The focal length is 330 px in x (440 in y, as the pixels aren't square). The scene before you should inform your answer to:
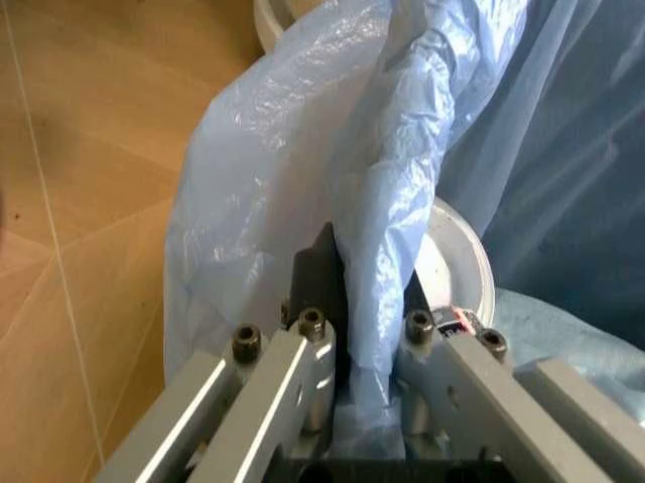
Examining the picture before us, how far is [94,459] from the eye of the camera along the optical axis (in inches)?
13.54

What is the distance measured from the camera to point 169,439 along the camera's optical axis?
65 millimetres

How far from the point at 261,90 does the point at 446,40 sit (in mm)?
92

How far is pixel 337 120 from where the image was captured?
163mm

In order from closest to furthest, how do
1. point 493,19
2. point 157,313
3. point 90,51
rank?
point 493,19 → point 157,313 → point 90,51

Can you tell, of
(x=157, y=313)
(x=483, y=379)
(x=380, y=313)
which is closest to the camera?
(x=483, y=379)

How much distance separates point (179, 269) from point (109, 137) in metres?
0.428

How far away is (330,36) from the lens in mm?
169

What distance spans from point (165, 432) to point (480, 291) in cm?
17.2

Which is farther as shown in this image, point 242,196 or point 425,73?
point 242,196

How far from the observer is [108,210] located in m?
0.444

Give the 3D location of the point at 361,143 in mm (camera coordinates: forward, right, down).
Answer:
(114, 15, -26)

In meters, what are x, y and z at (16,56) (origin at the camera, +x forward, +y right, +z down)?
(0.506, -0.472, -0.217)

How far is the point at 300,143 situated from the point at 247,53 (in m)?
0.496

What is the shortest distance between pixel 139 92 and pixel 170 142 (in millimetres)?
94

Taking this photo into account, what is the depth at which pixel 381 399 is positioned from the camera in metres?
0.095

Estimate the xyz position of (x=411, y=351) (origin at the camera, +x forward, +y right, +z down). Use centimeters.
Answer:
(9.2, 2.6, 2.3)

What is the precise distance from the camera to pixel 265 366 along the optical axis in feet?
0.259

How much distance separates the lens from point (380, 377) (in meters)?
0.094

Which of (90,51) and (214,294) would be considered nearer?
(214,294)

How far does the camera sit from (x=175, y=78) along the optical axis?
545 millimetres

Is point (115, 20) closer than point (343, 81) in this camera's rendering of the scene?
No

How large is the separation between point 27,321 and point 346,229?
0.449 m
